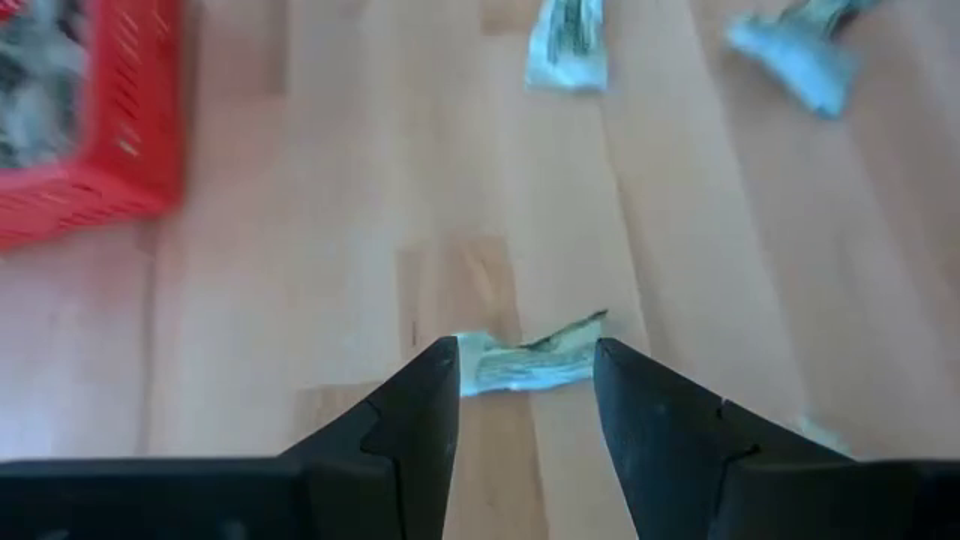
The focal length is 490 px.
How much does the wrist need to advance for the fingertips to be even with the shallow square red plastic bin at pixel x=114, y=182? 0.065 metres
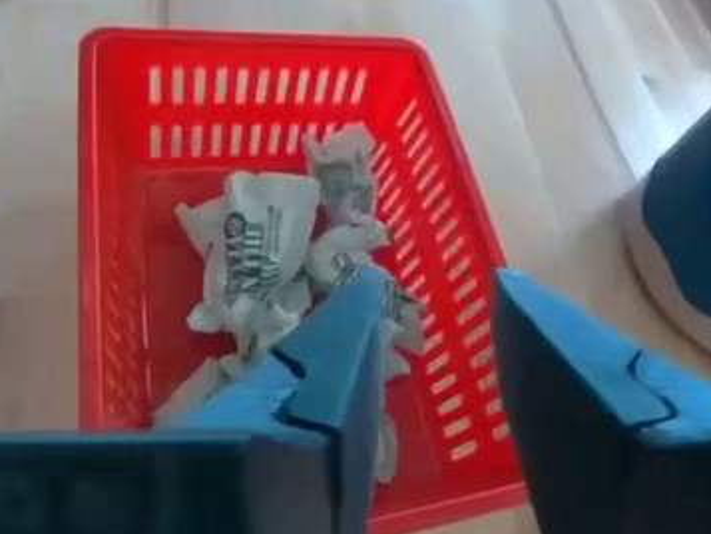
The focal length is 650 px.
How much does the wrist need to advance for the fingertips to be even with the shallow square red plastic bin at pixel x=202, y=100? 0.120 metres
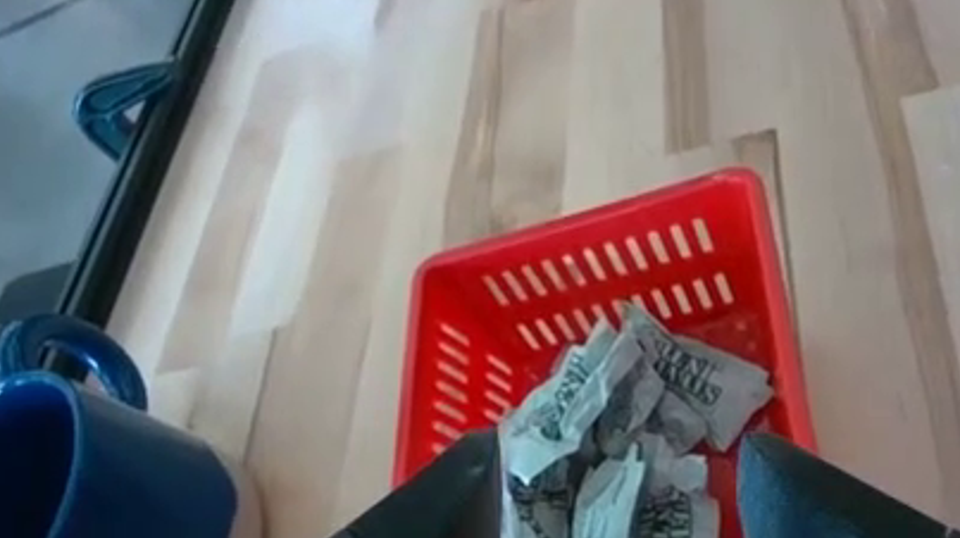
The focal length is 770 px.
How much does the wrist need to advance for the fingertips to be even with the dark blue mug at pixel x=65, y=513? 0.096 metres
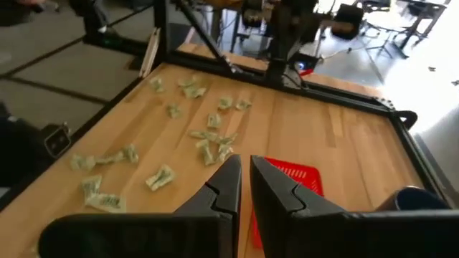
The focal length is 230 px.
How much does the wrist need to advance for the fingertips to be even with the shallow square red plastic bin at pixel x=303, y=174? 0.270 metres
